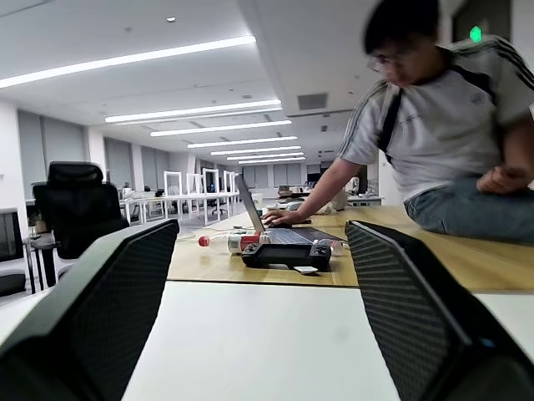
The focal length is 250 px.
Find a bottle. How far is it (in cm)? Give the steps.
Position in the image: (230, 241)
Endpoints: (233, 232), (233, 253)
Size in the image = 253 - 232 = 21 px
Actual size ≈ 5.6 cm
Distance = focal length · actual size / size in the image = 250 · 5.6 / 21 = 66.7 cm
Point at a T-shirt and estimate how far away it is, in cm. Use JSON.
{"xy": [444, 141], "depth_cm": 80.1}
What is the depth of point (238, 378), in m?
0.241
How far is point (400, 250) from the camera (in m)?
0.066
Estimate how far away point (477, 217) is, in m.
0.761
